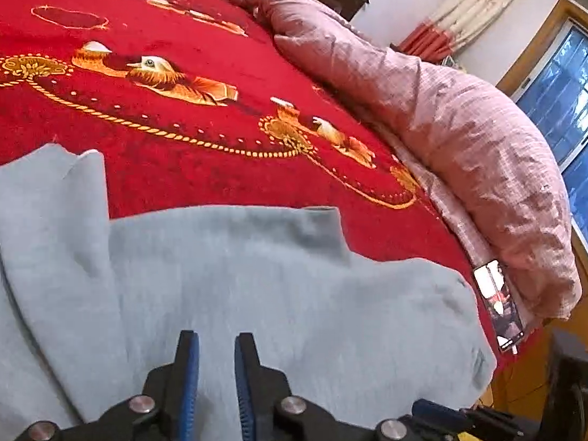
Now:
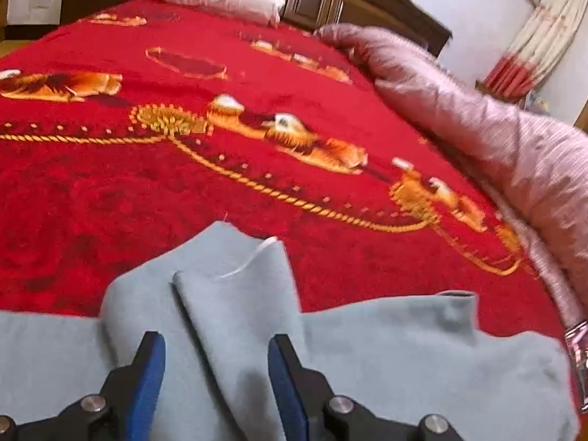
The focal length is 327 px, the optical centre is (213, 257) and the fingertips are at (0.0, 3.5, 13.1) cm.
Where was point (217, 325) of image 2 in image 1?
[16, 229]
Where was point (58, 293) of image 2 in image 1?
out of view
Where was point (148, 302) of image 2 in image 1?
out of view
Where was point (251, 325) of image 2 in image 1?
[54, 229]
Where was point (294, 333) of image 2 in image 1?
[98, 236]
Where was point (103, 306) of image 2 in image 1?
out of view
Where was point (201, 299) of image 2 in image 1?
[4, 205]
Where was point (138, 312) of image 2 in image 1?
out of view
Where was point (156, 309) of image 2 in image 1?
out of view
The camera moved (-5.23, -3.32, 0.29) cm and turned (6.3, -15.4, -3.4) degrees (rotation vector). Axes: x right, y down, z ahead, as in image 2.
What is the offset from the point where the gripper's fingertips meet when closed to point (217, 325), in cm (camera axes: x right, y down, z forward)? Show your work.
In image 1: (16, 229)
Lens distortion: too large to triangulate
Depth by eye ≈ 14.4 cm
Right of the camera = (x - centre x) × depth / focal length = (217 - 213) × 14.4 / 327 = 0.2 cm
Down from the camera = (y - centre y) × depth / focal length = (325 - 257) × 14.4 / 327 = 3.0 cm
Offset = (right, down, depth) - fingertips = (0.2, 3.0, 14.4) - (0.0, 3.5, 13.1) = (0.2, -0.5, 1.3) cm
If I closed now, would that point be between the fingertips? maybe
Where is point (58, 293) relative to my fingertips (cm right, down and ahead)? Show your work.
In image 1: out of view, so can't triangulate
Depth by eye ≈ 15.6 cm
Right of the camera ≈ -8.0 cm
Down from the camera ≈ 1.9 cm
Offset = (right, down, depth) - fingertips = (-8.0, 1.9, 15.6) - (0.0, 3.5, 13.1) = (-8.0, -1.6, 2.5) cm
If I closed now, would that point be between the fingertips? no
